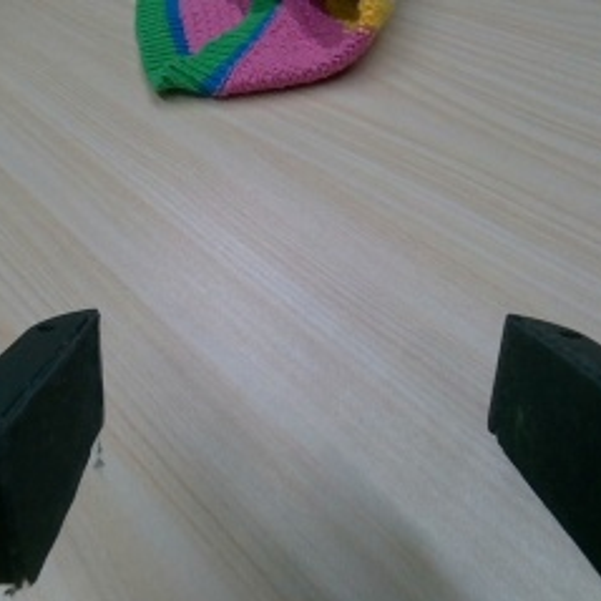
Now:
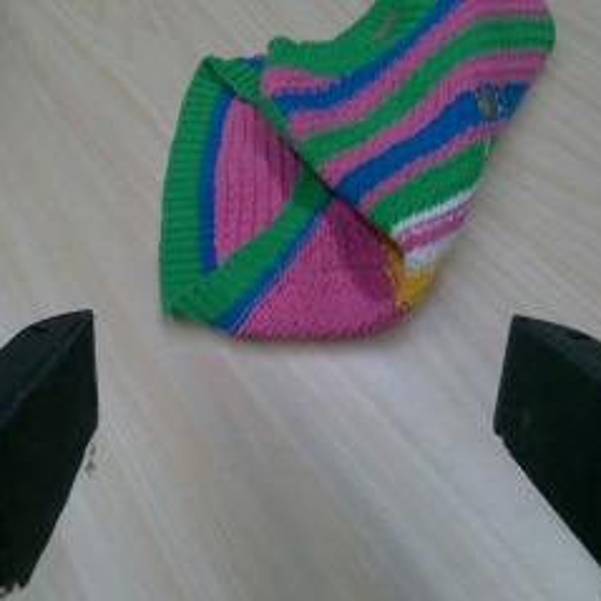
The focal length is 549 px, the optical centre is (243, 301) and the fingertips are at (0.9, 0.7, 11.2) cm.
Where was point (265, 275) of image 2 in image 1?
[239, 48]
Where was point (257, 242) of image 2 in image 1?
[227, 36]
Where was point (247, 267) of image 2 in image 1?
[222, 49]
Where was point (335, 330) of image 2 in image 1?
[312, 67]
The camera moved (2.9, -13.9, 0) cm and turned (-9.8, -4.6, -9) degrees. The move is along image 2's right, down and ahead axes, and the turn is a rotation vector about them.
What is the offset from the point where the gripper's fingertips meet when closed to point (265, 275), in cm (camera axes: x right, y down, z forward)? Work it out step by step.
Same point in image 1: (239, 48)
Lens distortion: small
Without the rotation = (239, 48) rotated by (9.8, 4.6, 9) degrees = (337, -72)
Parallax in y = -72 - 275 = -347 px
Pixels from centre = -72 - 301 = -373 px
Depth = (focal length · move down - pixels from centre · move ahead) / parallax = (549 · (-13.9) - (-373) · 0) / (-347) = (-7631.1 - 0) / (-347) = -7631.1 / (-347) = 22.0 cm
Right of the camera = (x - centre x) · depth / focal length = (265 - 243) · 22.0 / 549 = 0.9 cm
Down from the camera = (y - centre y) · depth / focal length = (275 - 301) · 22.0 / 549 = -1.0 cm
From the fingertips = (right, down, depth) - fingertips = (0.9, -1.0, 22.0) - (0.9, 0.7, 11.2) = (0.0, -1.7, 10.8) cm
Would the fingertips close on that exact spot? no
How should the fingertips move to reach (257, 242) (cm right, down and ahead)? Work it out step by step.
Same point in image 1: (227, 36)
Lens distortion: small
Without the rotation = (227, 36) rotated by (9.8, 4.6, 9) degrees = (326, -88)
Parallax in y = -88 - 242 = -330 px
Pixels from centre = -88 - 301 = -389 px
Depth = (focal length · move down - pixels from centre · move ahead) / parallax = (549 · (-13.9) - (-389) · 0) / (-330) = (-7631.1 - 0) / (-330) = -7631.1 / (-330) = 23.1 cm
Right of the camera = (x - centre x) · depth / focal length = (257 - 243) · 23.1 / 549 = 0.6 cm
Down from the camera = (y - centre y) · depth / focal length = (242 - 301) · 23.1 / 549 = -2.5 cm
From the fingertips = (right, down, depth) - fingertips = (0.6, -2.5, 23.1) - (0.9, 0.7, 11.2) = (-0.3, -3.2, 11.9) cm
Would the fingertips close on that exact spot? no
